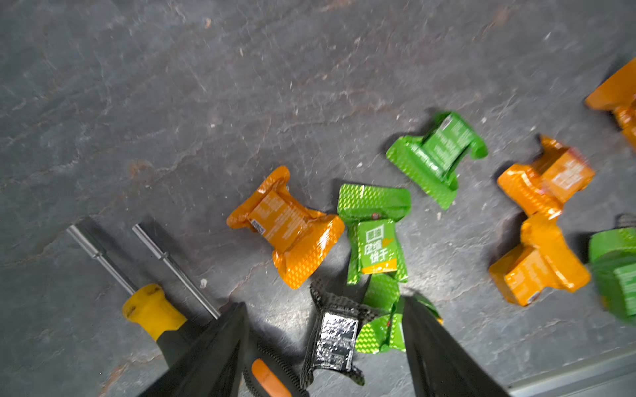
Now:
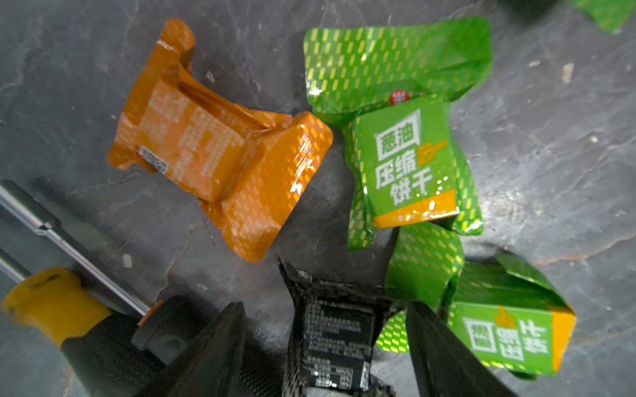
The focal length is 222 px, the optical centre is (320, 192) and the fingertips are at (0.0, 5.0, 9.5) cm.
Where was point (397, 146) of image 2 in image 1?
[374, 237]
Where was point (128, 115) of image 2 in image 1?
[248, 203]
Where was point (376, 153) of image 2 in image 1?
[365, 239]
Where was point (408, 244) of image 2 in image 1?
[375, 284]
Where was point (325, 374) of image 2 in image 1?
[328, 359]
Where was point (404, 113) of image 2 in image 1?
[378, 224]
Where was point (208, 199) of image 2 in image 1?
[280, 250]
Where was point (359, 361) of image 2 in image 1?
[347, 350]
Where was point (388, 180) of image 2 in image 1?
[369, 251]
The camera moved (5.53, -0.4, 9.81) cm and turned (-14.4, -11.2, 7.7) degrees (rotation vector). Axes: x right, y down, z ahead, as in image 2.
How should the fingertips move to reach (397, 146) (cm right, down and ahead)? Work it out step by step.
Same point in image 1: (374, 237)
Lens distortion: small
With the camera's turn undone = (374, 237) rotated by (14.4, 11.2, -7.7) degrees = (424, 171)
Parallax in x = 424 - 397 = 27 px
Pixels from centre = 424 - 320 = 104 px
Depth = (focal length * move right - pixels from centre * move ahead) / parallax = (222 * 5.53 - 104 * 9.81) / 27 = (1227.66 - 1020.24) / 27 = 207.42 / 27 = 7.7 cm
Right of the camera = (x - centre x) * depth / focal length = (397 - 320) * 7.7 / 222 = 2.7 cm
Down from the camera = (y - centre y) * depth / focal length = (146 - 192) * 7.7 / 222 = -1.6 cm
Offset = (right, down, depth) - fingertips = (2.7, -1.6, 7.7) - (0.0, 5.0, 9.5) = (2.7, -6.6, -1.8) cm
Would the fingertips close on that exact spot? no
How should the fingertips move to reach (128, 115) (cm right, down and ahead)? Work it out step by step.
Same point in image 1: (248, 203)
Lens distortion: small
With the camera's turn undone = (248, 203) rotated by (14.4, 11.2, -7.7) degrees = (291, 154)
Parallax in x = 291 - 128 = 163 px
Pixels from centre = 291 - 320 = -29 px
Depth = (focal length * move right - pixels from centre * move ahead) / parallax = (222 * 5.53 - (-29) * 9.81) / 163 = (1227.66 - (-284.49)) / 163 = 1512.15 / 163 = 9.3 cm
Right of the camera: about -8.1 cm
Down from the camera: about -3.0 cm
Offset = (right, down, depth) - fingertips = (-8.1, -3.0, 9.3) - (0.0, 5.0, 9.5) = (-8.1, -8.0, -0.2) cm
Would the fingertips close on that exact spot? no
